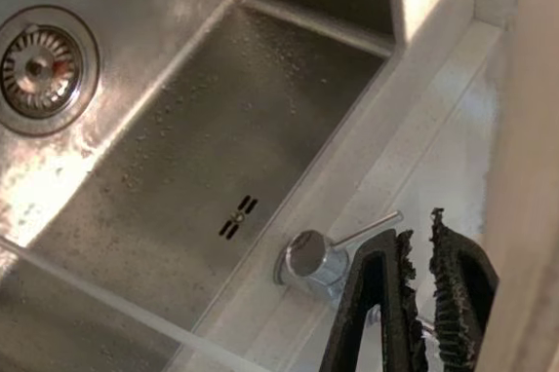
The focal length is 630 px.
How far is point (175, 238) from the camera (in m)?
0.607
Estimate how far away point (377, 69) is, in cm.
66.9
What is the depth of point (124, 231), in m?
0.613
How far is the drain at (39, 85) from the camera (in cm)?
55.6
